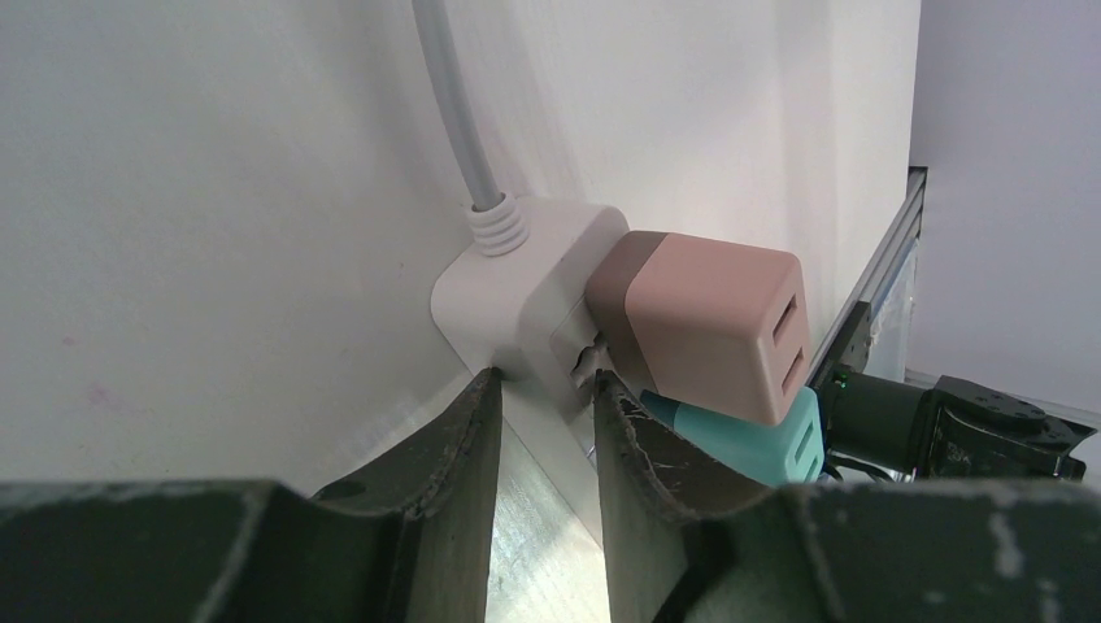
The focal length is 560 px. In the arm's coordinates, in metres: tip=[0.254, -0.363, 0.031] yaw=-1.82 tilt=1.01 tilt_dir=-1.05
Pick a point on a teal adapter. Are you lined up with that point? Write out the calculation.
Teal adapter: pixel (774, 453)
Spot straight below the gripper: (493, 363)
Gap right in the picture ≈ 0.030 m
Gap up in the picture ≈ -0.016 m
Picture right, in the arm's axes = (cos(yaw), sin(yaw)) = (cos(-1.82), sin(-1.82)) = (-0.247, -0.969)
Picture up, in the arm's axes = (-sin(yaw), cos(yaw)) = (0.969, -0.247)
Move = gap right × picture right + gap up × picture up = 0.030 × (-0.247, -0.969) + (-0.016) × (0.969, -0.247) = (-0.023, -0.025) m
Target = tip + move = (0.254, -0.363) + (-0.023, -0.025) = (0.231, -0.388) m
Distance to move = √((-0.023)² + (-0.025)²) = 0.034 m
Lined up (within 0.02 m)? 0.034 ≥ 0.02, so no
